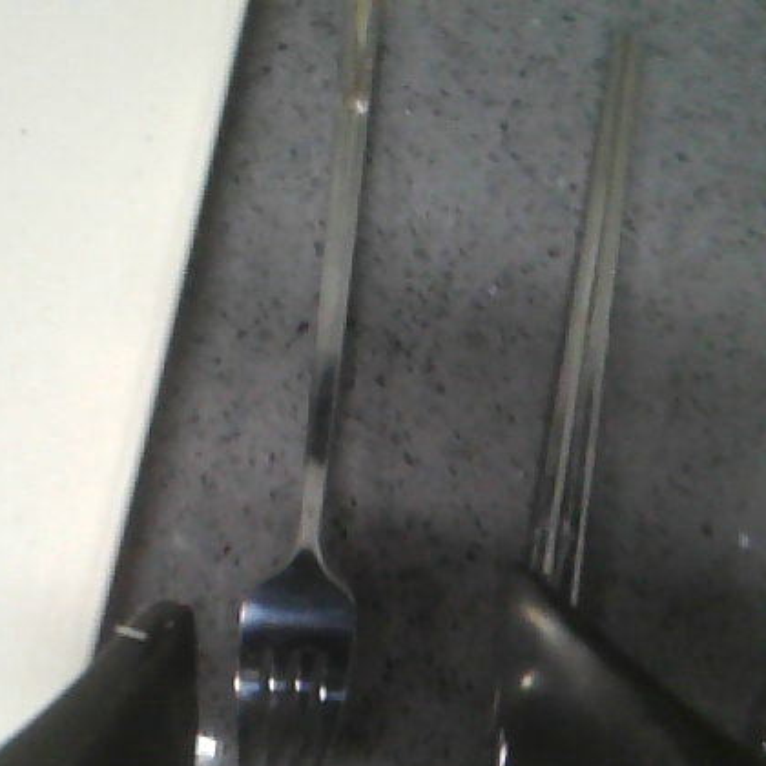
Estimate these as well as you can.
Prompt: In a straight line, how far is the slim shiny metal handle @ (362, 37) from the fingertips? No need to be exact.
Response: Estimated at 0.16 metres.

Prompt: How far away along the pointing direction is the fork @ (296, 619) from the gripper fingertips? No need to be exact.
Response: 0.07 metres more.

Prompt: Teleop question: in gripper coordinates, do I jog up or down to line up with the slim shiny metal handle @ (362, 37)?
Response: Shift up.

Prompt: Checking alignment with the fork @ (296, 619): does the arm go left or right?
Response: Left!

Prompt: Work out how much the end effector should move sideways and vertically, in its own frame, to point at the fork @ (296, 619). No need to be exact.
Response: Move the gripper 0.01 metres left and 0.04 metres down.

